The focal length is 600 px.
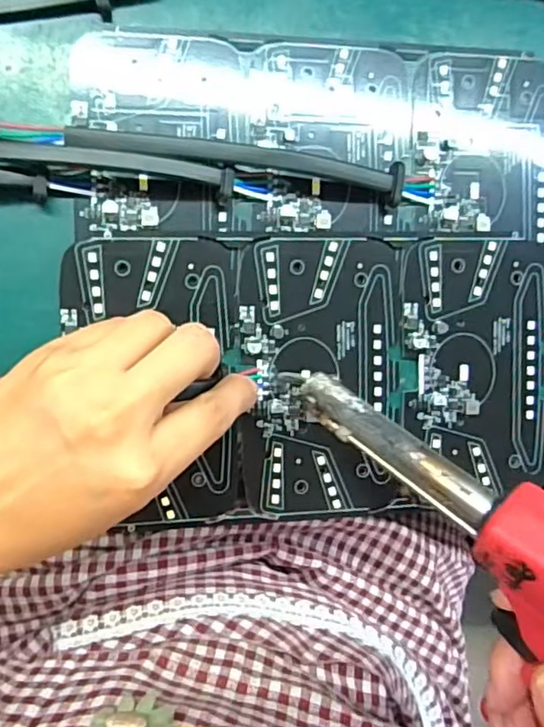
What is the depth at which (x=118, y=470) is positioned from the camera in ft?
0.653

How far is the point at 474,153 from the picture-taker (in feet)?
0.980

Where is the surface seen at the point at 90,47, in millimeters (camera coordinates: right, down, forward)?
(-81, -140, 265)

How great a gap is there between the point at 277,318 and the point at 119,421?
4.16 inches

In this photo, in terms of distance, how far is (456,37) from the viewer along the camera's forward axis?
297mm

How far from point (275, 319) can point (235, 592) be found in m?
0.181

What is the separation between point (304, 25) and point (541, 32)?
11.9 cm

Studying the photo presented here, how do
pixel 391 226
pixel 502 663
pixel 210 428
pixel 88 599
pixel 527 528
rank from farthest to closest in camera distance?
1. pixel 88 599
2. pixel 391 226
3. pixel 502 663
4. pixel 210 428
5. pixel 527 528

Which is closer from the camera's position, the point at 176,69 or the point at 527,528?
the point at 527,528

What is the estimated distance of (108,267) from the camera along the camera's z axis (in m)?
0.266

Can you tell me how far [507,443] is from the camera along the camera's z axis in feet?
1.012

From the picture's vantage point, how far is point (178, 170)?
262 millimetres

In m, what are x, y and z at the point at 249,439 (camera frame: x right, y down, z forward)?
(-0.011, 0.036, 0.284)

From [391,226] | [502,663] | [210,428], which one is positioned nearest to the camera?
[210,428]

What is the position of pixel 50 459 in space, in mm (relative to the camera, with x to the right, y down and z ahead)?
(-75, 32, 199)

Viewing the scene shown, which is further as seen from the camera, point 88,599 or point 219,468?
point 88,599

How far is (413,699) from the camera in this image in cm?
38.3

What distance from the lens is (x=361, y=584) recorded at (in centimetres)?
41.1

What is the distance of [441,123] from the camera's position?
29.5 centimetres

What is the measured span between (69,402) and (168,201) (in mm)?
116

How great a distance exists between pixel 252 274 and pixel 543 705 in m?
0.202

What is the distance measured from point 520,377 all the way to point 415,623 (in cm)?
21.6

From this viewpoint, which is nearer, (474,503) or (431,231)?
(474,503)
